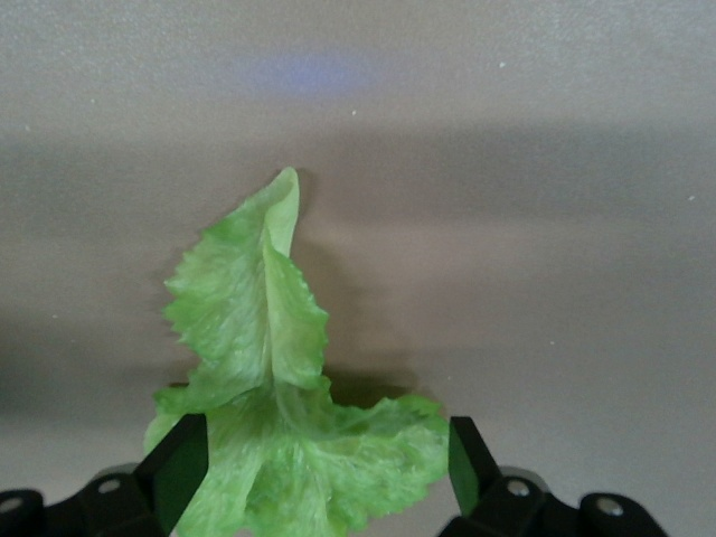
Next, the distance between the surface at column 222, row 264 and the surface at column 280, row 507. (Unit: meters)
0.111 m
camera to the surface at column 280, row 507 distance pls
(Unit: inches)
7.3 in
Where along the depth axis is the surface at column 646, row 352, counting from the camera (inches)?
6.9 in
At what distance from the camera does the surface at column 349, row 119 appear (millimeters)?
137 mm
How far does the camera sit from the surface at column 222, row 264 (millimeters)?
145 mm
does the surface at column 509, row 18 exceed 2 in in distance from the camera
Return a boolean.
True
